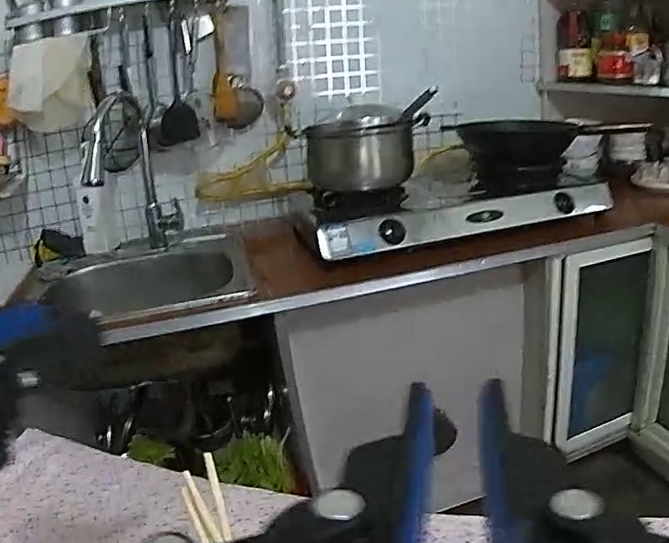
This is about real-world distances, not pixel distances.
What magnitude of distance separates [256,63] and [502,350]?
0.976m

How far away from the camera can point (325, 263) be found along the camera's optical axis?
3.840 ft

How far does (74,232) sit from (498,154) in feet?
3.788

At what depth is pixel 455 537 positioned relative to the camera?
1.509 ft

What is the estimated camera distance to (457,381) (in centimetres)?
127.7

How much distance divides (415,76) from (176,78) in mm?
689

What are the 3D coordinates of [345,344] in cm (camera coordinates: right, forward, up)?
(2.1, 114.9, -14.9)

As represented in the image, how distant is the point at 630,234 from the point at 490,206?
0.367m

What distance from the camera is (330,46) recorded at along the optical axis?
147.0 cm

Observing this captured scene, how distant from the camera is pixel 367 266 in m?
1.121

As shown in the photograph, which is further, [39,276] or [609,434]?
[609,434]

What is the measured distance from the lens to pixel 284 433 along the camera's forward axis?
50.69 inches

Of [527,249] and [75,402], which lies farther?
[75,402]

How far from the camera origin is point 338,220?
1126 mm

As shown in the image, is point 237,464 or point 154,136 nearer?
point 237,464

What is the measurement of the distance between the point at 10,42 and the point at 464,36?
1.321 metres

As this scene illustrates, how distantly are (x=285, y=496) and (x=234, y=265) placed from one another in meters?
0.728

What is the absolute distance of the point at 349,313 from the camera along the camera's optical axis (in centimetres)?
113.1

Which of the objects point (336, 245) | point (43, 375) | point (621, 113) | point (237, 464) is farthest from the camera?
point (621, 113)

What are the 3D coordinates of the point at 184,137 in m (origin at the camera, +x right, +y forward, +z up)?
(-0.374, 1.316, 0.319)

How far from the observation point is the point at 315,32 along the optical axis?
144.6 cm

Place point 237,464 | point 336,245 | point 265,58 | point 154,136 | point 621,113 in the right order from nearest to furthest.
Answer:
1. point 336,245
2. point 237,464
3. point 154,136
4. point 265,58
5. point 621,113

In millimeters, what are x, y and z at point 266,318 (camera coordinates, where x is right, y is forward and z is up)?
(-134, 1102, -93)
